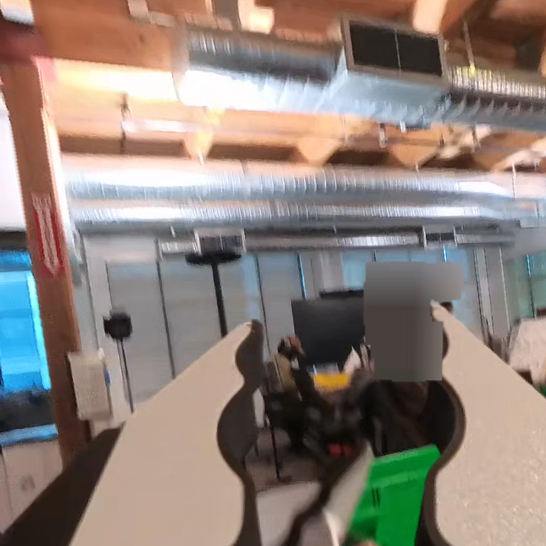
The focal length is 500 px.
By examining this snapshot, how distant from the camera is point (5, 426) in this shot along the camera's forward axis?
16.604 feet

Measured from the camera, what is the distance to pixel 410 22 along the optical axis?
3.93 metres

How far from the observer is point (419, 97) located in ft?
10.60

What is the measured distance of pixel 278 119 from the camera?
16.631 ft

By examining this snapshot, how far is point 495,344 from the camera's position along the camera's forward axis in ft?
13.39

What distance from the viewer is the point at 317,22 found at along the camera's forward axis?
3926 mm

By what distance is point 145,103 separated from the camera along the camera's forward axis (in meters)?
4.75

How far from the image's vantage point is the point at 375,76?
295.2 cm

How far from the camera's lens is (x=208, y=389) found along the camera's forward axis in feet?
0.33
